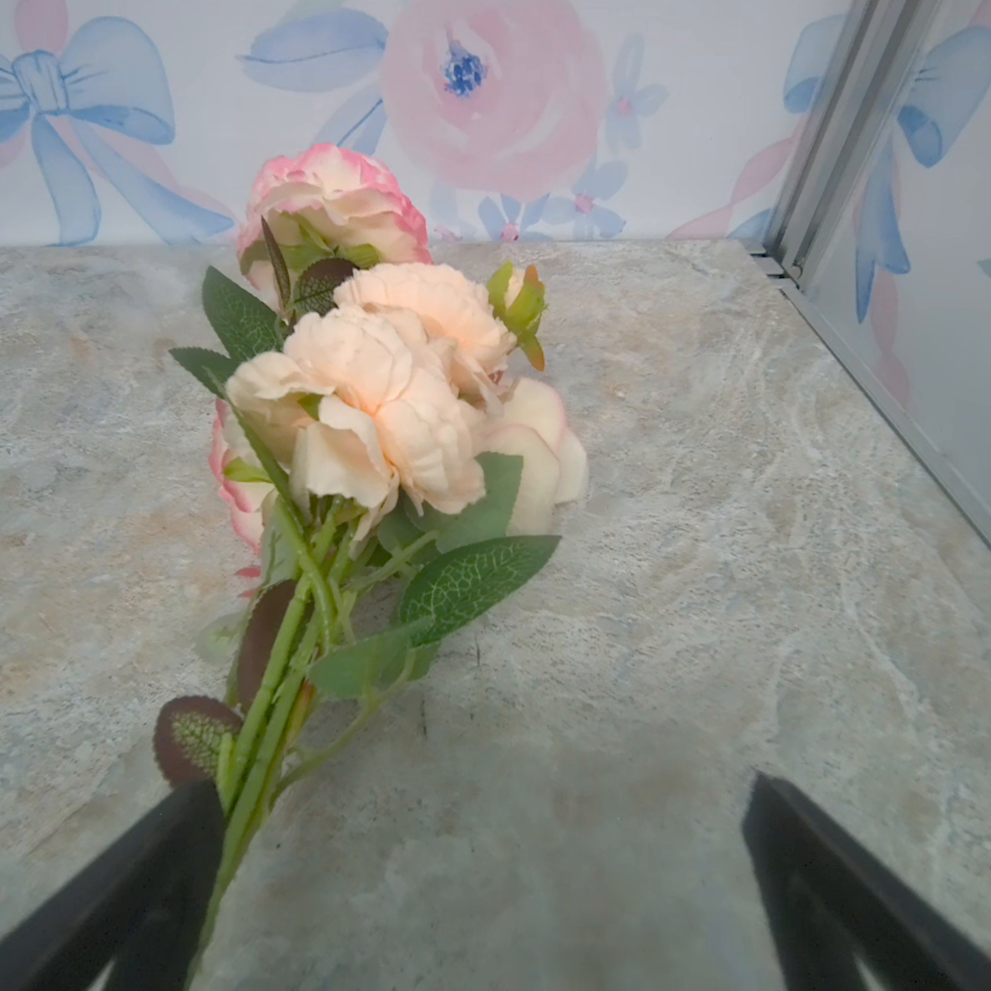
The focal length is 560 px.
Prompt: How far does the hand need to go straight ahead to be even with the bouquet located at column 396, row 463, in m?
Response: 0.081

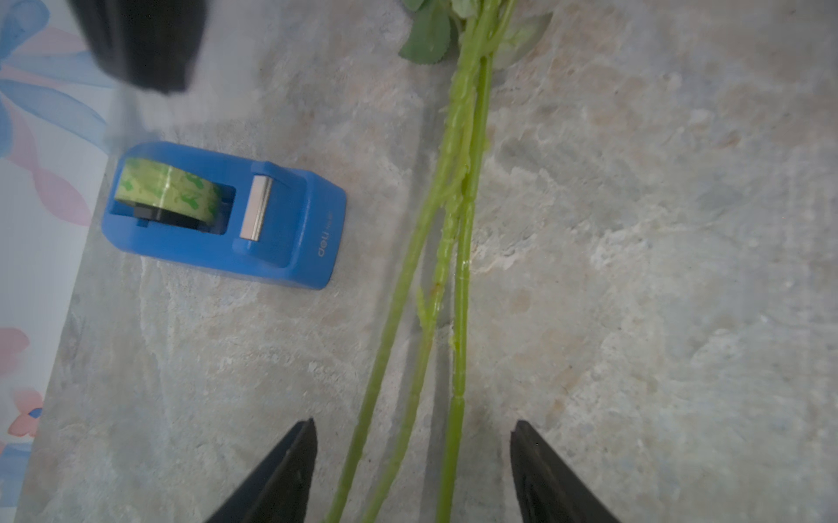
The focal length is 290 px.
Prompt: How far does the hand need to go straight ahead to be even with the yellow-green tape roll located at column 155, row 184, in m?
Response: 0.064

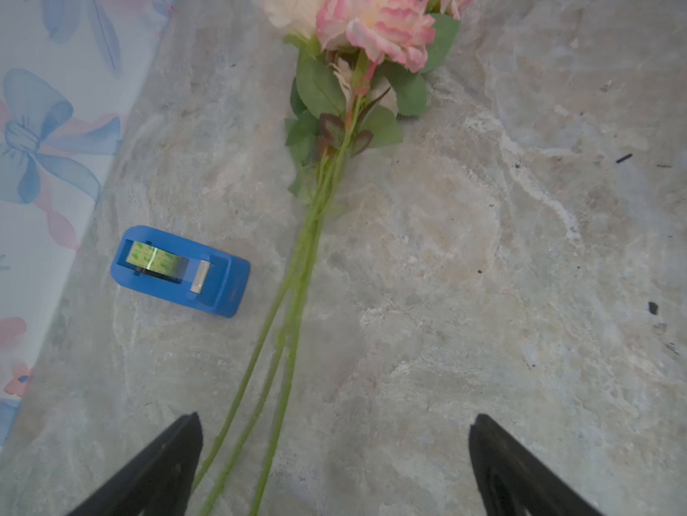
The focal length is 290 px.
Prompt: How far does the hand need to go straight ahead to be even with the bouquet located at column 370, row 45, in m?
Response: 0.151

